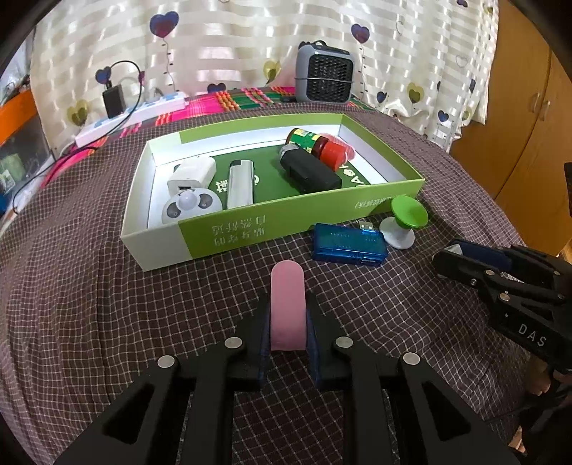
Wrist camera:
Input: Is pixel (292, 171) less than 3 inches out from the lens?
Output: No.
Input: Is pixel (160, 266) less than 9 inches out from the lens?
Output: Yes.
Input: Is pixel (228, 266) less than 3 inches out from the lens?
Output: No.
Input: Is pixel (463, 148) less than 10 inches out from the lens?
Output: No.
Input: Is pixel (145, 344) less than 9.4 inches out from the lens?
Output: Yes.
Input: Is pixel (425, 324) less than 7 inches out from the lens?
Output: Yes.
